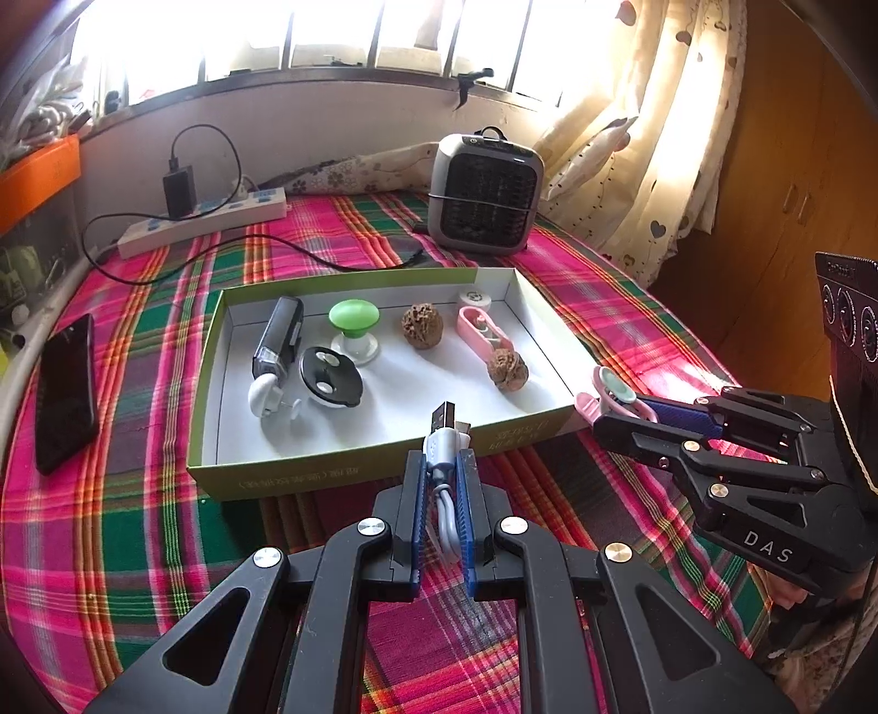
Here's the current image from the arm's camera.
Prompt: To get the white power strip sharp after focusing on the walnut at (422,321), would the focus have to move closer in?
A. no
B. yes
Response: A

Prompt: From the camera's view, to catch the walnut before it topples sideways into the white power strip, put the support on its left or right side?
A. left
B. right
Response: A

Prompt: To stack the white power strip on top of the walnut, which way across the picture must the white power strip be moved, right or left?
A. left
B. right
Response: B

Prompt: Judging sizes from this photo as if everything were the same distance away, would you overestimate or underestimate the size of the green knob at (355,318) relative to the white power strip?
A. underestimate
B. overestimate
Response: B

